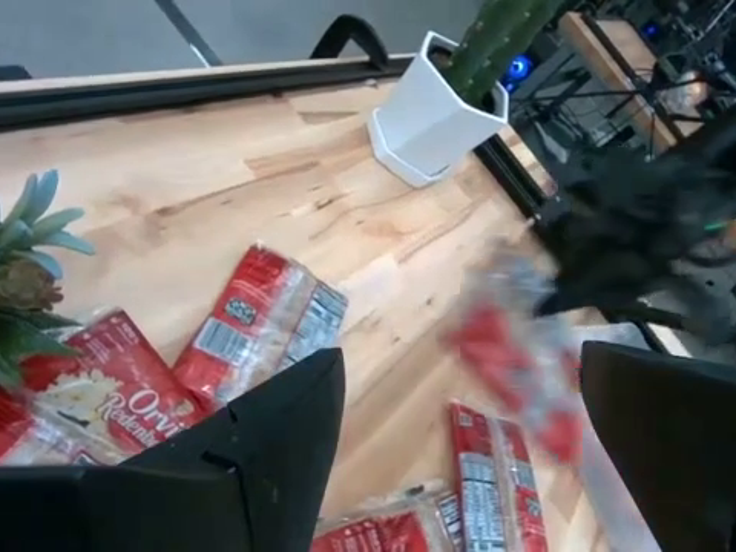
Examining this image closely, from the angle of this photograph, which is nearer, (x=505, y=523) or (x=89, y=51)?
(x=505, y=523)

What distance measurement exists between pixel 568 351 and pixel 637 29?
221.3cm

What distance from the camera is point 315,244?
50.0 centimetres

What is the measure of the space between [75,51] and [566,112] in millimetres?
2198

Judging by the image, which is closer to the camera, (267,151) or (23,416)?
(23,416)

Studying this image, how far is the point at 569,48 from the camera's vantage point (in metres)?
1.643

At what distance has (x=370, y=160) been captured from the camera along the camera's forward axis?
61.8cm

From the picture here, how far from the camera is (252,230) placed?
0.466m

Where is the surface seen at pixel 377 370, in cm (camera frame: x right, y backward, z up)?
(1.0, -46.8, -8.9)

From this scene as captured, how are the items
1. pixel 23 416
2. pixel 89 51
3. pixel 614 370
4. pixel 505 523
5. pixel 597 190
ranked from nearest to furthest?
pixel 614 370
pixel 23 416
pixel 597 190
pixel 505 523
pixel 89 51

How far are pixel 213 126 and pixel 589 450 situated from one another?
548mm

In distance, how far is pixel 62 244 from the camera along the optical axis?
0.290 m

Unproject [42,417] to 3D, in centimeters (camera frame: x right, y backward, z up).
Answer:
(-18.1, -29.2, -7.9)

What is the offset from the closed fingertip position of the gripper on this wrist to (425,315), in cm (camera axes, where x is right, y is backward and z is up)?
(4.3, -43.2, -2.3)

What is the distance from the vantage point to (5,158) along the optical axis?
377 millimetres

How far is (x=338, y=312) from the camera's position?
0.457 metres

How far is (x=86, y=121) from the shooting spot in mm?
428

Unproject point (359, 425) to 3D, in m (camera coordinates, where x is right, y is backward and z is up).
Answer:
(-0.006, -0.427, -0.128)

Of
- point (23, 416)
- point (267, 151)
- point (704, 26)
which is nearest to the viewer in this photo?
point (23, 416)

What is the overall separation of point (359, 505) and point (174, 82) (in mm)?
416

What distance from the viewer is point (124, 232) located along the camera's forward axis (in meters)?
0.397

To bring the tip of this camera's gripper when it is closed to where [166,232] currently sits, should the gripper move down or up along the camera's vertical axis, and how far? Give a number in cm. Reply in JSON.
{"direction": "up", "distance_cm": 5.5}

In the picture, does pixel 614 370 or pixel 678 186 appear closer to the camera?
pixel 614 370

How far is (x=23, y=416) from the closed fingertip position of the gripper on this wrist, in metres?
0.281

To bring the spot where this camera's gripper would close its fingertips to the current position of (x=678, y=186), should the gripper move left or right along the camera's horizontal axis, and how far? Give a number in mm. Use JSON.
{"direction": "right", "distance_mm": 185}

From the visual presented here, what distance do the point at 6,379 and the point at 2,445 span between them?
0.067 meters

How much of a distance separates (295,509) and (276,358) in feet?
1.114
